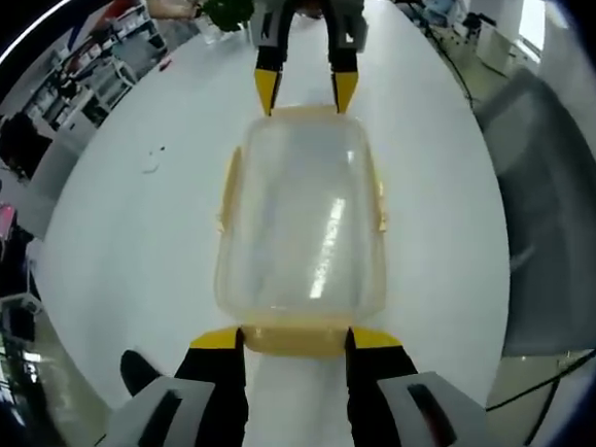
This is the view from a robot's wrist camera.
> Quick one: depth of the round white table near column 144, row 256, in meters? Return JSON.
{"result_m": 0.258}
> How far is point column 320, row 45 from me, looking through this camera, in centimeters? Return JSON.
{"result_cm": 44.5}
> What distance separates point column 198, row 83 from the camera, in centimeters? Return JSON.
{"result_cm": 44.6}
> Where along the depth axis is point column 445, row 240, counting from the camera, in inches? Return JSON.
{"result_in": 8.4}
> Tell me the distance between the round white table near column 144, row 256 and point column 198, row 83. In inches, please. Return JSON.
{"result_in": 18.1}
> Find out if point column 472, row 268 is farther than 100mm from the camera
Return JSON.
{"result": true}
